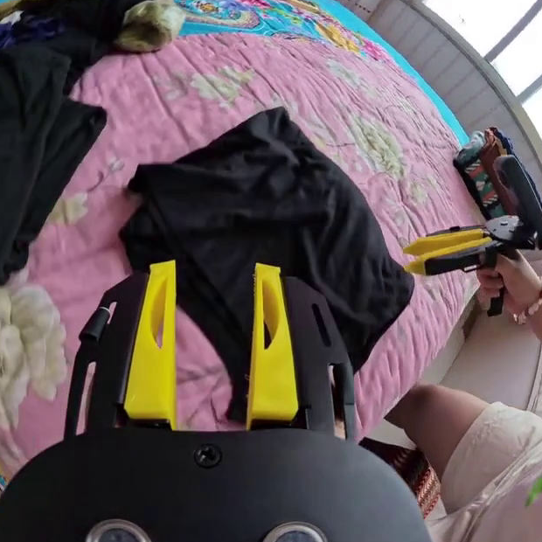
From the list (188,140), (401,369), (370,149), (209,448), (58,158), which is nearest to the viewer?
(209,448)

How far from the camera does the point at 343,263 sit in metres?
0.336

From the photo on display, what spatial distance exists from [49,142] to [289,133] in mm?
355

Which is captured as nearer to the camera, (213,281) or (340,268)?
(213,281)

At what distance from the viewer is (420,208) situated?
1.719 feet

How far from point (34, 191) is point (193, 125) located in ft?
0.825

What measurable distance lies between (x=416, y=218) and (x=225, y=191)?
1.437 ft

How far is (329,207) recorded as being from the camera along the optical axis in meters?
0.358

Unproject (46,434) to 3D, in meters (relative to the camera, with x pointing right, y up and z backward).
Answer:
(-0.221, -0.181, -0.149)

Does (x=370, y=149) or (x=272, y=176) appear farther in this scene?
(x=370, y=149)

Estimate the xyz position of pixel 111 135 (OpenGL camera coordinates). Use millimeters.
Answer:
(-218, 195, -265)

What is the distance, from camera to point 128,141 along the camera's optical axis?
0.904 ft

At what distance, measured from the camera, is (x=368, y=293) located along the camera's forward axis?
0.333 metres

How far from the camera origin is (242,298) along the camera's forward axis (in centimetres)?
28.6

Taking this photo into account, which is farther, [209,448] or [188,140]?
[188,140]

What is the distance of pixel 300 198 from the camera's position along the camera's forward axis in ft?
1.127

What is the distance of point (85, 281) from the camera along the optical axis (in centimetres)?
22.2

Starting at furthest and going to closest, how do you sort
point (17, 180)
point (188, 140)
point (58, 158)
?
point (188, 140)
point (58, 158)
point (17, 180)

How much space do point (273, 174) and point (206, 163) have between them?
0.306 feet

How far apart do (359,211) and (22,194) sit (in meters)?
0.469

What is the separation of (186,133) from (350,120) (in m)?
0.403

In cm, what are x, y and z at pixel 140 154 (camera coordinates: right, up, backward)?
(-17.3, 16.2, -28.0)

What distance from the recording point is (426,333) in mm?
435
